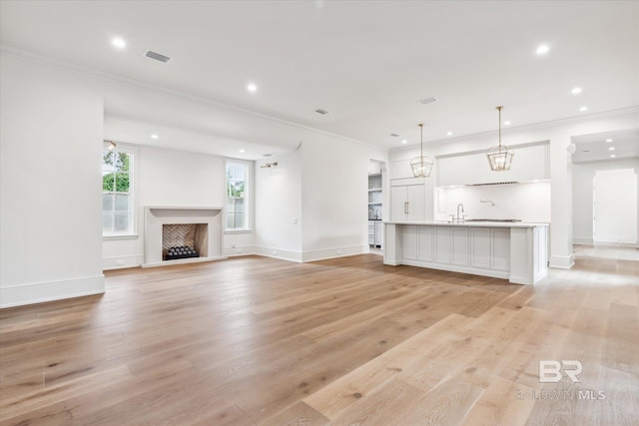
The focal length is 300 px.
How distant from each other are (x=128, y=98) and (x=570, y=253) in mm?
8903

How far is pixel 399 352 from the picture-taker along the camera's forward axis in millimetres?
2418

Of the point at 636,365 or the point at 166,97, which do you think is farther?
the point at 166,97

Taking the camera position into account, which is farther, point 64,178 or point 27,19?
point 64,178

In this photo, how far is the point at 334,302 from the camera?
380cm

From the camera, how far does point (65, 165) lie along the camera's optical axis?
4.02 m

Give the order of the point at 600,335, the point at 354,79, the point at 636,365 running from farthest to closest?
1. the point at 354,79
2. the point at 600,335
3. the point at 636,365

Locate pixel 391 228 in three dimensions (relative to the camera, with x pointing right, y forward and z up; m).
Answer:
(1.56, 6.52, -0.34)

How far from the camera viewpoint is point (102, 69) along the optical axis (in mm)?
4145

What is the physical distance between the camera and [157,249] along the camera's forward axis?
6.75 meters

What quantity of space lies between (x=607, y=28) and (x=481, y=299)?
10.8 feet

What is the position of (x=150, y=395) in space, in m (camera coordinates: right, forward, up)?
(-1.04, 1.85, -1.12)

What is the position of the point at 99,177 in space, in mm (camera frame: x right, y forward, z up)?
(-3132, 4293, 511)

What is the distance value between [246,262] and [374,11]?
220 inches

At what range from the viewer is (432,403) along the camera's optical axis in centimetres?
176

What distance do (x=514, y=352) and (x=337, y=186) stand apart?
579cm

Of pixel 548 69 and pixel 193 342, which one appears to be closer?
pixel 193 342

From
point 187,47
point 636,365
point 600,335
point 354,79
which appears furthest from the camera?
point 354,79

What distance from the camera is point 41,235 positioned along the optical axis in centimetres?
383

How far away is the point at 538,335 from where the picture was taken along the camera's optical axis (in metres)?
2.75

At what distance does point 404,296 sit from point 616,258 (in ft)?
22.3

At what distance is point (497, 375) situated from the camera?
6.79 feet

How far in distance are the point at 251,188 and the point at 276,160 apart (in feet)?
4.15
